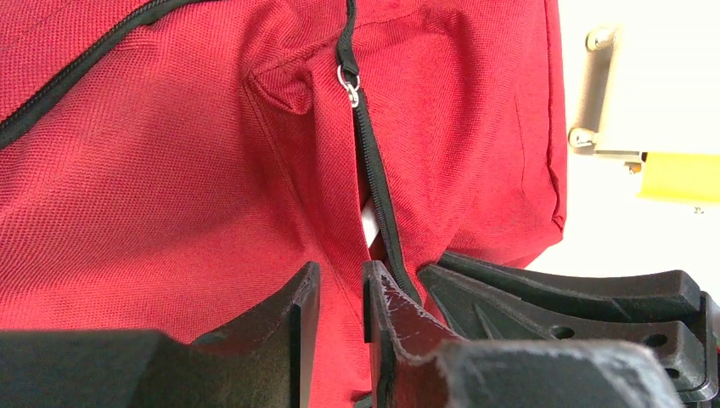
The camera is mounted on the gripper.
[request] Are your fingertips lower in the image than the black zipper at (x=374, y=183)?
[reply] yes
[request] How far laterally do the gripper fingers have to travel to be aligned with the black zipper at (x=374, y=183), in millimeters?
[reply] right by 12 millimeters
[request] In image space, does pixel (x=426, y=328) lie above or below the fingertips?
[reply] below
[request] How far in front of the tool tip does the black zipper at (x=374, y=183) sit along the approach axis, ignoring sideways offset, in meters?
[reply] 0.036 meters
